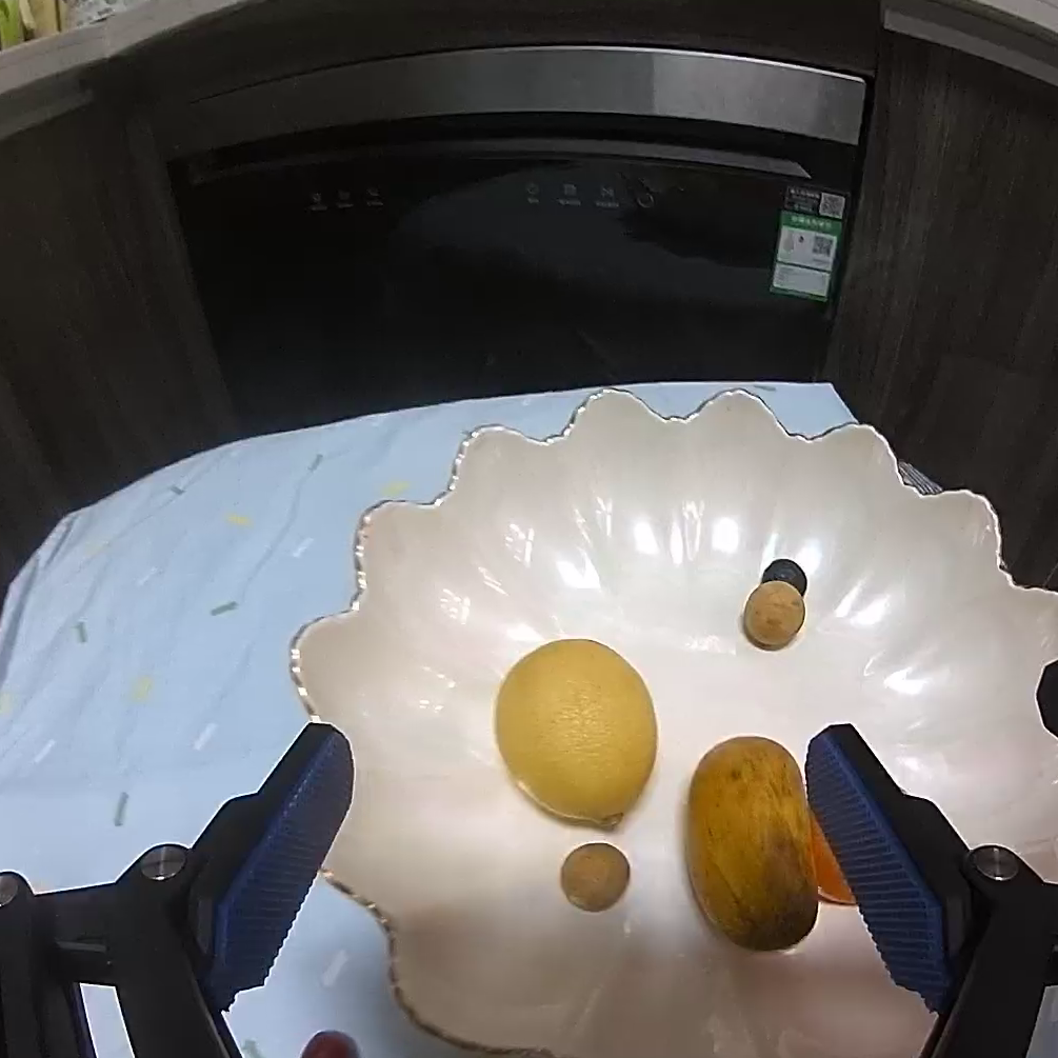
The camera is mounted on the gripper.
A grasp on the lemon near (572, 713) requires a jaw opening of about 5 cm.
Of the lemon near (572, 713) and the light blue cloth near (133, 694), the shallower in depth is the lemon.
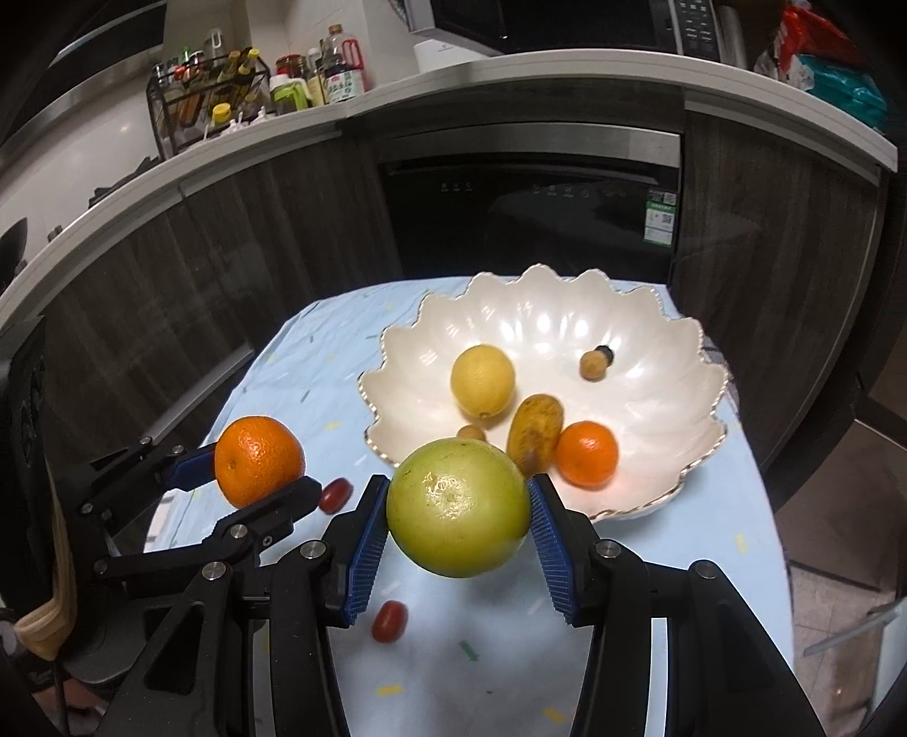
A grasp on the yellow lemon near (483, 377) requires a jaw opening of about 5 cm.
